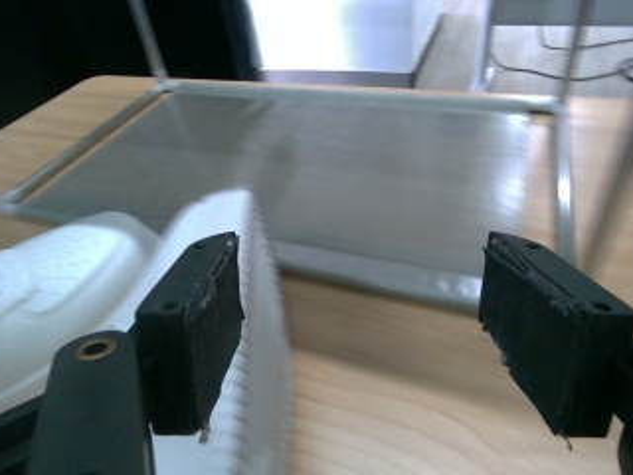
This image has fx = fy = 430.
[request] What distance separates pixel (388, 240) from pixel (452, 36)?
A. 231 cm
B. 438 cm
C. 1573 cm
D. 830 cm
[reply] A. 231 cm
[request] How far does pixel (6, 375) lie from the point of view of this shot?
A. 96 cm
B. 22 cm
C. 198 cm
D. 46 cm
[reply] B. 22 cm
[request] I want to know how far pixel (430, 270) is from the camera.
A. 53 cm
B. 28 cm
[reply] B. 28 cm
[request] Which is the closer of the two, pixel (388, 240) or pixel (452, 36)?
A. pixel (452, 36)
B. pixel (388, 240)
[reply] B. pixel (388, 240)
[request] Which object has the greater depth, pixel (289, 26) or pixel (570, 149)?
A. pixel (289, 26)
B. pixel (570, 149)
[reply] A. pixel (289, 26)
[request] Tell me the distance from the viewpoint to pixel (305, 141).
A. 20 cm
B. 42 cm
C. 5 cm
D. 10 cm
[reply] B. 42 cm
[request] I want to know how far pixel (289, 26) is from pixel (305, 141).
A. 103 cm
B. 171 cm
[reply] B. 171 cm
